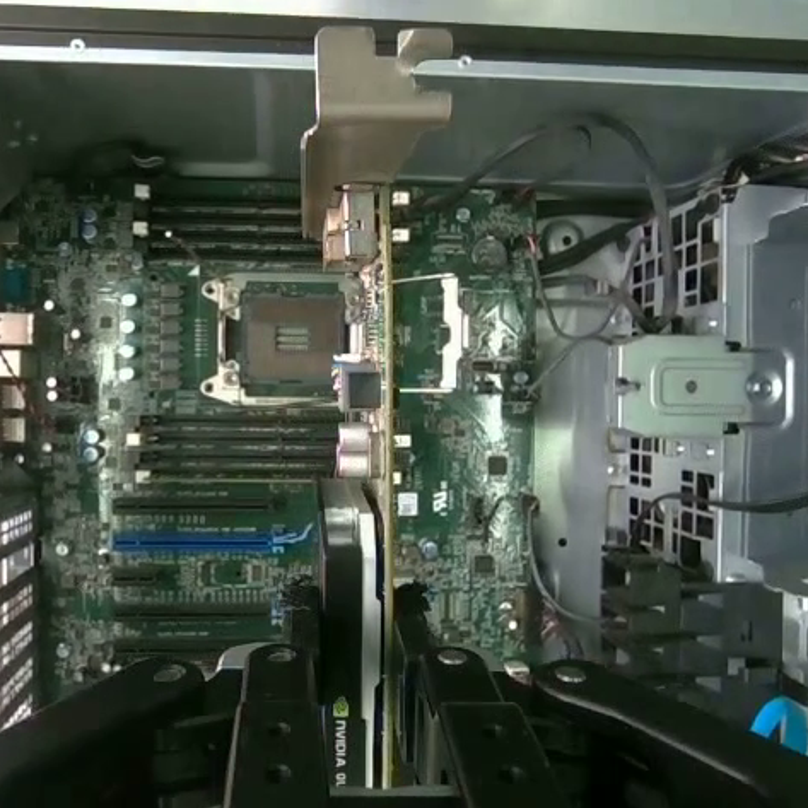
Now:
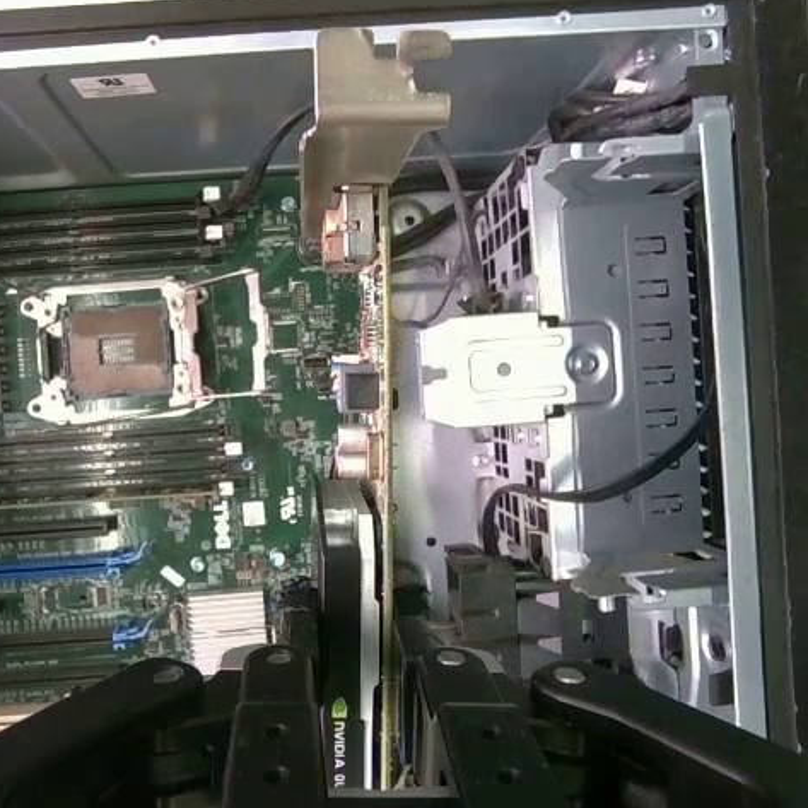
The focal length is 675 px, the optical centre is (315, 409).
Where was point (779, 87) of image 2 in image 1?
out of view
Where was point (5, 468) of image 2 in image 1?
[174, 443]
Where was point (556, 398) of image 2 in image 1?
[734, 417]
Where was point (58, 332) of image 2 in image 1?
[237, 316]
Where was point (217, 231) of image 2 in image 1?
[404, 234]
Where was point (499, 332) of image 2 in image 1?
[690, 352]
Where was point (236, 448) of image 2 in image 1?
[406, 440]
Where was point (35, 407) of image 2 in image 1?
[207, 386]
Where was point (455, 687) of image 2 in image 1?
on the gripper
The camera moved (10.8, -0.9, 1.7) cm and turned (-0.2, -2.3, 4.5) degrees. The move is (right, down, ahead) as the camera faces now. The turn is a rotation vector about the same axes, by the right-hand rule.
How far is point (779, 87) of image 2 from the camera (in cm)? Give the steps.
Same point in image 1: out of view, so can't triangulate
Estimated depth ≈ 22.5 cm
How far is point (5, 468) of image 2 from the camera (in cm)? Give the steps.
Same point in image 1: (174, 443)
Lens distortion: small
Without the rotation = (174, 443) rotated by (0.2, 2.3, -4.5) degrees = (205, 450)
Shift in x = 205 − 5 = 200 px
Pixels from centre = 205 − 315 = -110 px
Depth = (focal length × move right − pixels from centre × move ahead) / shift = (675 × 10.8 − (-110) × 1.7) / 200 = (7290 − (-187)) / 200 = 7477 / 200 = 37.4 cm
